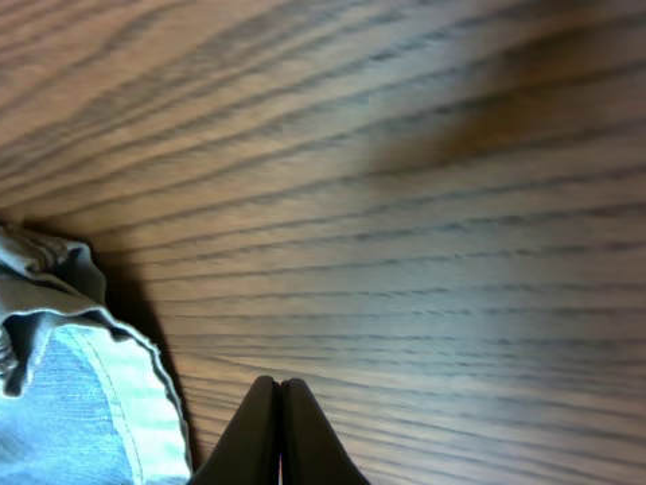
### Please determine whether the surface at <265, 328> is closer to the camera than the surface at <246, 431>. (Y/N)
N

### Range to the surface at <216, 392>? (Unit: cm) Number only.
18

### Please tell me the depth of the surface at <263, 256> as seen from the camera. (Unit: cm) Number only.
14

### The surface at <631, 295> is how far from the camera? (Unit: cm) Number only.
11

